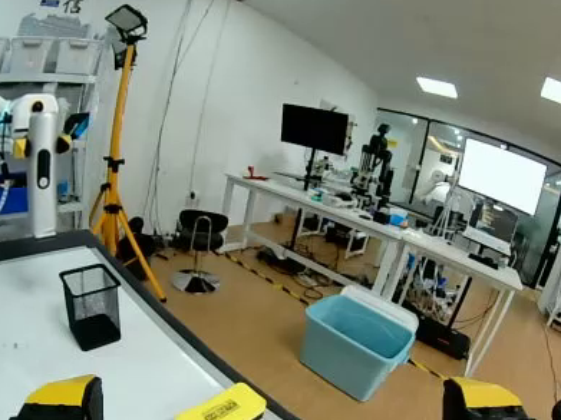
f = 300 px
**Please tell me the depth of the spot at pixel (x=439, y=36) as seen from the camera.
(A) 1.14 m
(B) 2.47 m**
B

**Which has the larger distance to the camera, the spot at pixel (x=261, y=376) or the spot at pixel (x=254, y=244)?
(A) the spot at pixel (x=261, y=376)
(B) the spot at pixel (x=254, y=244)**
B

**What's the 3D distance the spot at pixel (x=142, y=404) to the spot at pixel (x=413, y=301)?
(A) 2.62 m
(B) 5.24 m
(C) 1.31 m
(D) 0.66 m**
A

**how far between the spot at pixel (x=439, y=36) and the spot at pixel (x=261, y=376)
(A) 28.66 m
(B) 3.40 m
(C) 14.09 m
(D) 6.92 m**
B

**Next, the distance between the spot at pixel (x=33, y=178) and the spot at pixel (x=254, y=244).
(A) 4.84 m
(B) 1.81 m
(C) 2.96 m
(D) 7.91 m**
C

